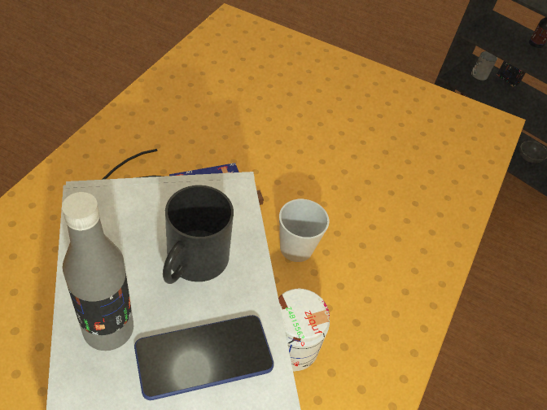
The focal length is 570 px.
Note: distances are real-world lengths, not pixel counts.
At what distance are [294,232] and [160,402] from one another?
0.480m

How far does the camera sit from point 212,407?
0.620 m

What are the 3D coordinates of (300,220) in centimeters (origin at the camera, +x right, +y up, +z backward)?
(4.8, -2.8, -101.8)

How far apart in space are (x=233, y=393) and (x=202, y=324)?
0.091 metres

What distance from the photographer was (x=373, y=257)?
1.037 metres

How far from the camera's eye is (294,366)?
2.824ft

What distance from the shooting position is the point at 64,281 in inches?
27.31

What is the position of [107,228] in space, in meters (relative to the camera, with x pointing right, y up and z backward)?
(-0.223, -0.032, -0.752)

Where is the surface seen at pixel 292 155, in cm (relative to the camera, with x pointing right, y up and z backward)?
(3.9, 10.1, -117.5)

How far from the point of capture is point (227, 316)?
692 millimetres

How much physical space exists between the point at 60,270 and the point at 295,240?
0.390 m

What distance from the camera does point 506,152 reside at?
125.6 centimetres

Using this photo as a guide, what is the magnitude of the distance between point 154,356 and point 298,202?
0.430 meters

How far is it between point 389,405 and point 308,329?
189 millimetres

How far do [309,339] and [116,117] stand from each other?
660 mm

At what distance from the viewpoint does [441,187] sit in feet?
3.829

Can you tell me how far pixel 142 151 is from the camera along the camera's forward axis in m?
1.134

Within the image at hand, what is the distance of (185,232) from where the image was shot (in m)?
0.757

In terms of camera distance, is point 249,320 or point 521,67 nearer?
point 249,320
